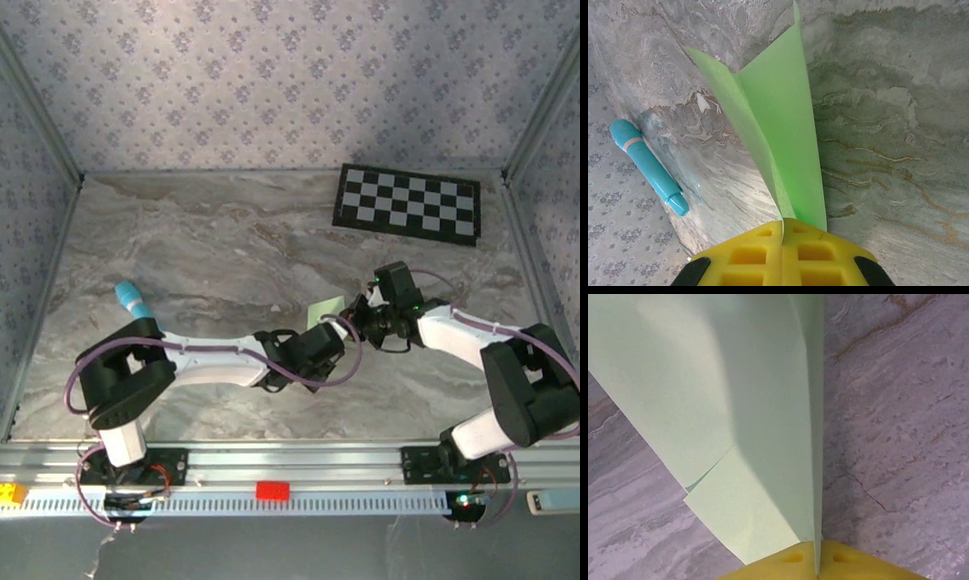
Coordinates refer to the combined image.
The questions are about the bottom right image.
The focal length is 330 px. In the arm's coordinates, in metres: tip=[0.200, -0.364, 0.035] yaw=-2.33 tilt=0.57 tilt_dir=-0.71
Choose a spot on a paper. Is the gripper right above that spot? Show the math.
Paper: at (705, 383)
Going straight down, the gripper lands at: (817, 546)
Error right in the image ≈ -0.039 m
Error up in the image ≈ 0.055 m
Image right, in the arm's axes = (cos(yaw), sin(yaw)) = (cos(-2.33), sin(-2.33)) = (-0.688, -0.725)
Image up, in the arm's axes = (-sin(yaw), cos(yaw)) = (0.725, -0.688)
Move = error right × image right + error up × image up = -0.039 × (-0.688, -0.725) + 0.055 × (0.725, -0.688) = (0.067, -0.010) m
Target = tip + move = (0.200, -0.364) + (0.067, -0.010) = (0.267, -0.374) m
Distance to move = √(0.067² + (-0.010)²) = 0.068 m
Lined up (within 0.02 m)? 0.068 ≥ 0.02, so no
